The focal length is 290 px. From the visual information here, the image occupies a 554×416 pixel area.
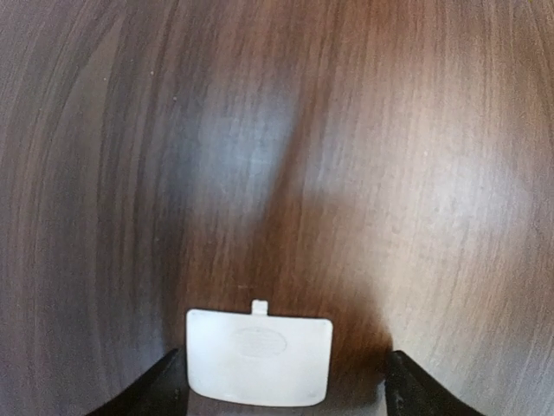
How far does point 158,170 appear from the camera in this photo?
0.09m

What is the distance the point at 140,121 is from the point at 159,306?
6.6cm

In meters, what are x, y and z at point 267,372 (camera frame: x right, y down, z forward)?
(-0.006, 0.055, 0.094)

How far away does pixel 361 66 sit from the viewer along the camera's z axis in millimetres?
90

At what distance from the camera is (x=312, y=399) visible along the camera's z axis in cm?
9.5

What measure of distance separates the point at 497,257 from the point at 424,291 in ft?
0.11

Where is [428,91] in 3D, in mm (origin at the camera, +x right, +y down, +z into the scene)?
(52, -45, 90)

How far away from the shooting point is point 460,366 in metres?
0.09

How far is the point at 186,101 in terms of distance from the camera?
0.09 m

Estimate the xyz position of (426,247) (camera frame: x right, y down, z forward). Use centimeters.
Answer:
(4.9, 1.1, 9.2)

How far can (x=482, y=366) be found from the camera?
0.306ft

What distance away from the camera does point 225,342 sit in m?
0.09

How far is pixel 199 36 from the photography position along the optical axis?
91 millimetres

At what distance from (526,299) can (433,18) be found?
12.4 centimetres

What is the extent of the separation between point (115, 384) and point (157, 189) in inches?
3.39

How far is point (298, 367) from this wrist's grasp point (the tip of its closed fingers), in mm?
4

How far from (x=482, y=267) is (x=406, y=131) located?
5.9 cm

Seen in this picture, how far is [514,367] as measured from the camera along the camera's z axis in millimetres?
93

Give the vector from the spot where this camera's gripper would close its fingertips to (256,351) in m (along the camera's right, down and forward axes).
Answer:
(-0.011, -0.006, 0.000)

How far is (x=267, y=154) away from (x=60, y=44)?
0.12 m

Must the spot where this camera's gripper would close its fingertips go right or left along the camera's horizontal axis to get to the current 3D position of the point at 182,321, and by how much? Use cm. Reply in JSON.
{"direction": "left", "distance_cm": 3.7}

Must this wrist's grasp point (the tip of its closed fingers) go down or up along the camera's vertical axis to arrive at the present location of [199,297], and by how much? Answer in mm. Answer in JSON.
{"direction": "up", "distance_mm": 25}
